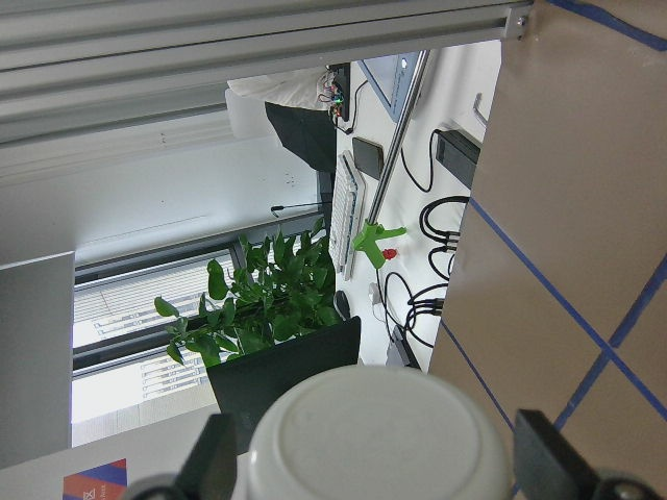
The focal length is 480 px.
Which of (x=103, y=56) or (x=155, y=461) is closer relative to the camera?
(x=103, y=56)

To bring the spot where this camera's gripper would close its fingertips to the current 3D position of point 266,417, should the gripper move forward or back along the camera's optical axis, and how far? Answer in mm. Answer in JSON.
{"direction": "back", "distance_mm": 30}

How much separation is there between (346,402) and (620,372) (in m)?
0.402

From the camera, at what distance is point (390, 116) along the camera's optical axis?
0.861 meters

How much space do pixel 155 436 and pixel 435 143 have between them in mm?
2326

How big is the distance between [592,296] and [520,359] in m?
0.165

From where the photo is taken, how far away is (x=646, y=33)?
331mm

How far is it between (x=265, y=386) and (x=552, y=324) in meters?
0.651

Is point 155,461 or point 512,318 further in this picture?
point 155,461

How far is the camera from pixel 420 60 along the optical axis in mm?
681

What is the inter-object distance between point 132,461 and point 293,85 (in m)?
2.028

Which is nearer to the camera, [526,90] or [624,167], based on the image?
[624,167]

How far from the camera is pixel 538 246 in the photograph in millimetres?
497

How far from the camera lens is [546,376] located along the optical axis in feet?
1.770

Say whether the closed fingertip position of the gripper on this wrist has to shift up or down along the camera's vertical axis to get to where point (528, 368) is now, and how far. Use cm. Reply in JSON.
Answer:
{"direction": "down", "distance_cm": 8.1}

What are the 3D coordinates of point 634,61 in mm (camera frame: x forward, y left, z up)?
(346, -214, 135)

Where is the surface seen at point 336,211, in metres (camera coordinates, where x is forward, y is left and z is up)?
(1.356, -0.001, 0.106)

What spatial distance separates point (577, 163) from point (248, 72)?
11.30 inches

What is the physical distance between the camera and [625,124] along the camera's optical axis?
14.37 inches

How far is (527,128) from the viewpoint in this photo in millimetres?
468

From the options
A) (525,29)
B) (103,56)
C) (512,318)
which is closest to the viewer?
(103,56)

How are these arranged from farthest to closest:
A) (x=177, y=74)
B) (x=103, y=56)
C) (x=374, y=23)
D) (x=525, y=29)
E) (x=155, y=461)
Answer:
(x=155, y=461) > (x=525, y=29) > (x=374, y=23) > (x=177, y=74) > (x=103, y=56)

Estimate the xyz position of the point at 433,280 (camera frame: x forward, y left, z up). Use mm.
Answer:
(932, -187, -59)

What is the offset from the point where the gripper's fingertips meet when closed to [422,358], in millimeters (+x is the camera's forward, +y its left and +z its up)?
(883, -175, -177)

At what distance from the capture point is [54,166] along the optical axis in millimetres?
3232

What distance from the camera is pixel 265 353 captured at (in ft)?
3.023

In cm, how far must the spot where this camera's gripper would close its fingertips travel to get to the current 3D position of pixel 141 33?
30.0
